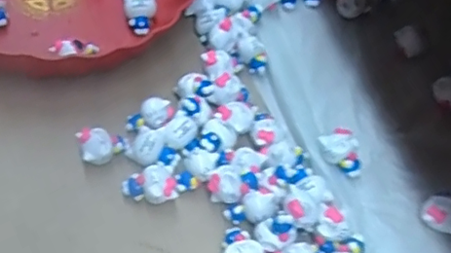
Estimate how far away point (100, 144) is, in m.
0.39
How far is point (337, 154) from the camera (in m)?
0.39
